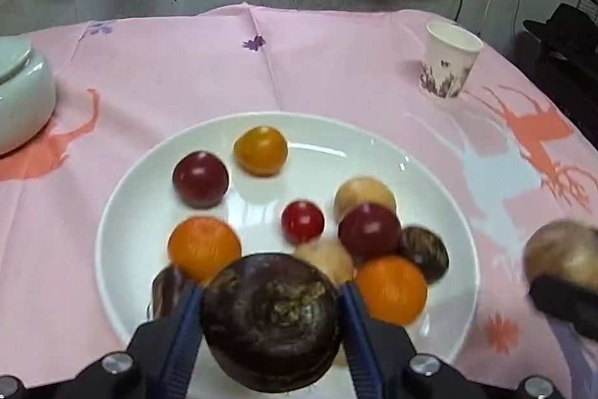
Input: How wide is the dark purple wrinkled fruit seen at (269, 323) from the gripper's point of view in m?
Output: Approx. 0.039 m.
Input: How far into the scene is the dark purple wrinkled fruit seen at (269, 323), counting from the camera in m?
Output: Approx. 0.101 m.
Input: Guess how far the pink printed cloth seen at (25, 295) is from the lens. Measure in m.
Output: Approx. 0.223 m.
